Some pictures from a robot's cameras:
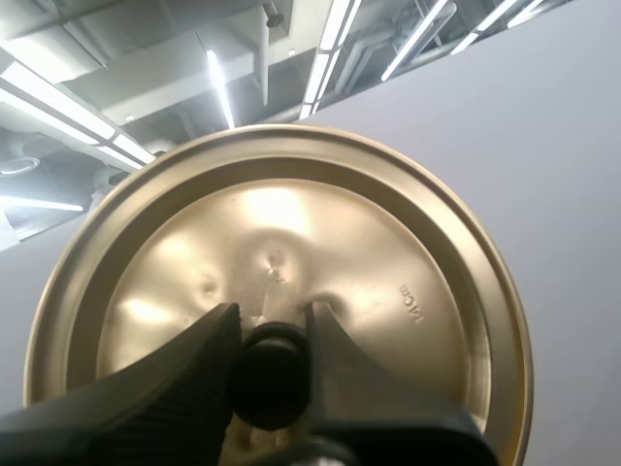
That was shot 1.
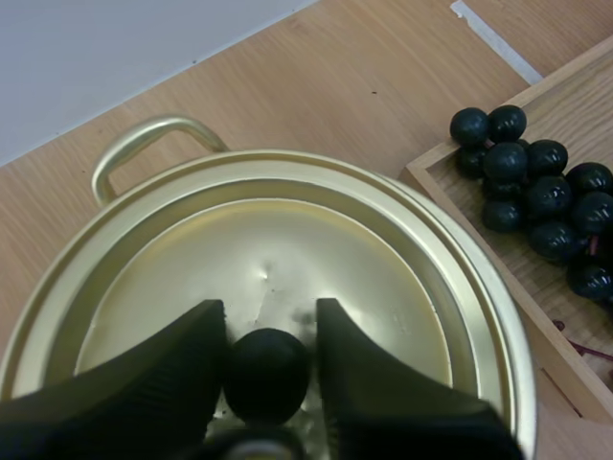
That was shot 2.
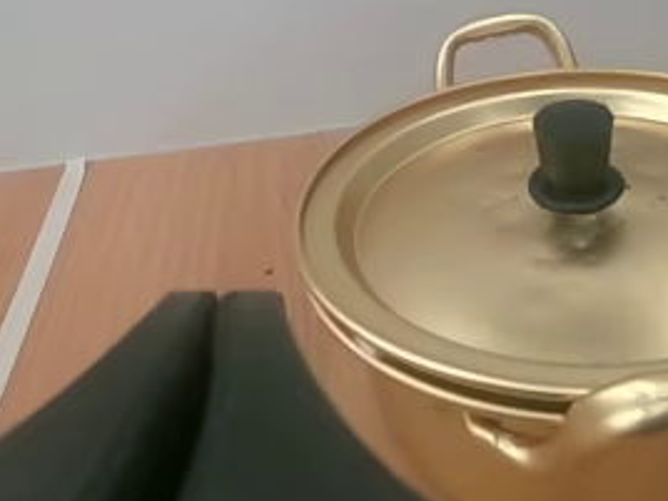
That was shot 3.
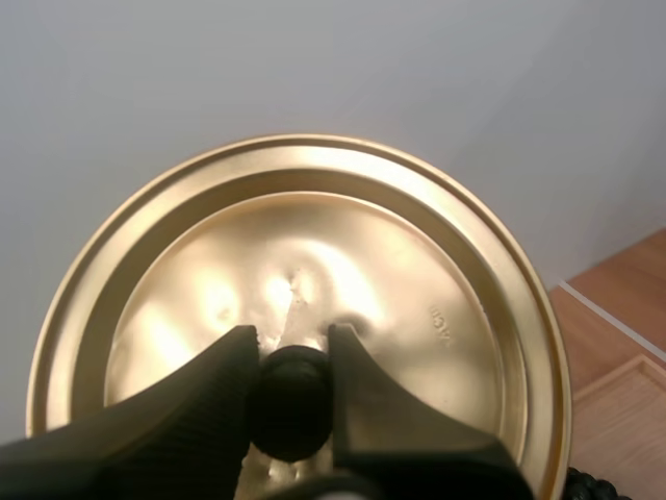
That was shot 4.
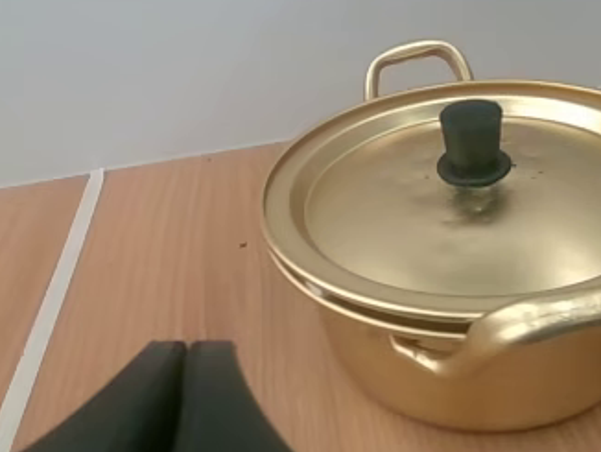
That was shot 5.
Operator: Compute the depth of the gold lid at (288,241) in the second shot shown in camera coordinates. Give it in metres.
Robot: Around 0.140 meters
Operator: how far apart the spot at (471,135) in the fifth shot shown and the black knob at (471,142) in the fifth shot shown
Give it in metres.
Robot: Around 0.003 meters
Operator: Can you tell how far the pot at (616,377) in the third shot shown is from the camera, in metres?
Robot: Around 0.217 meters
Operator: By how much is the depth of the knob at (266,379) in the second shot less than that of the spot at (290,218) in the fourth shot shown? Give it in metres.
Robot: 0.048 meters
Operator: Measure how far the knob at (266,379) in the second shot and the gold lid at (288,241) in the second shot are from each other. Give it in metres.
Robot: Around 0.050 meters
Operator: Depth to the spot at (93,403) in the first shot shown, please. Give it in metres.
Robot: Around 0.063 meters
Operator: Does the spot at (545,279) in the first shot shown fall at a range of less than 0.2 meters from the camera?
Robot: No
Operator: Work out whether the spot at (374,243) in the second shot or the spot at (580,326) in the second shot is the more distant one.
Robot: The spot at (580,326) in the second shot
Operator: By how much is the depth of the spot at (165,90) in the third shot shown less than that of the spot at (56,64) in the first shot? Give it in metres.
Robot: 1.550 meters
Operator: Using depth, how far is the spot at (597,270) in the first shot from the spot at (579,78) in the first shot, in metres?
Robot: Around 0.235 meters
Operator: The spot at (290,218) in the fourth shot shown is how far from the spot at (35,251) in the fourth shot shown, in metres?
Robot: Around 0.209 meters
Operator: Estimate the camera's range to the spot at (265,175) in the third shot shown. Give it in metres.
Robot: Around 0.468 meters
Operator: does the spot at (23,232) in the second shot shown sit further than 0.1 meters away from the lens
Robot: Yes
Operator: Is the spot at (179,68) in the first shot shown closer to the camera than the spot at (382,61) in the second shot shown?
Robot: No
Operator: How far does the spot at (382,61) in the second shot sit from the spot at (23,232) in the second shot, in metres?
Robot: Around 0.249 meters
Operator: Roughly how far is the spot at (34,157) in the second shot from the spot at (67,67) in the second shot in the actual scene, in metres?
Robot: Around 0.066 meters
